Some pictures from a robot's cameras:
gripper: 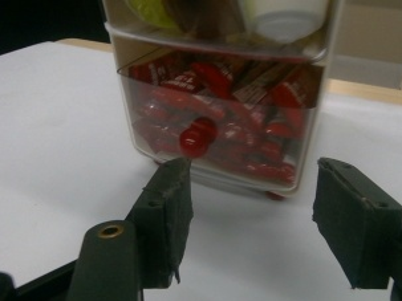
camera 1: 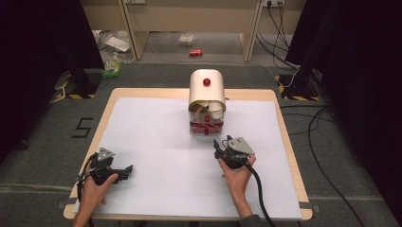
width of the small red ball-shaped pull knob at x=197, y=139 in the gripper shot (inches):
0.6
